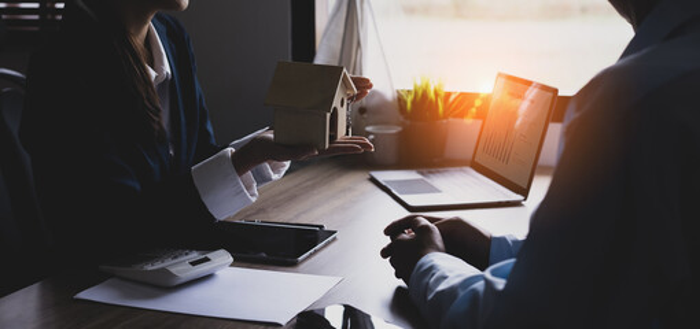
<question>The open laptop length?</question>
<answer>about 0.31 m</answer>
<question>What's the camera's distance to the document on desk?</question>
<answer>about 1.19 m</answer>
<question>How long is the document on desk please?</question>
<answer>about 0.31 m</answer>
